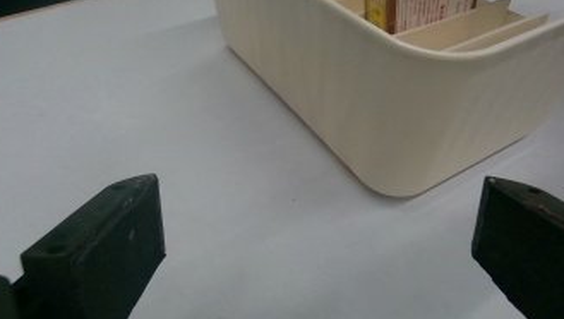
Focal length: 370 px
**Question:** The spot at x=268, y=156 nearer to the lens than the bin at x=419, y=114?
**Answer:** Nope

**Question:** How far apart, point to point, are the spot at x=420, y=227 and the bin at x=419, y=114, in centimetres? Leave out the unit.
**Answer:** 6.6

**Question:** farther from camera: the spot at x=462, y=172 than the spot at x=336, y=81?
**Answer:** Yep

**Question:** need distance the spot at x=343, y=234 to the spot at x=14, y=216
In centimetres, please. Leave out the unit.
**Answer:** 17.2

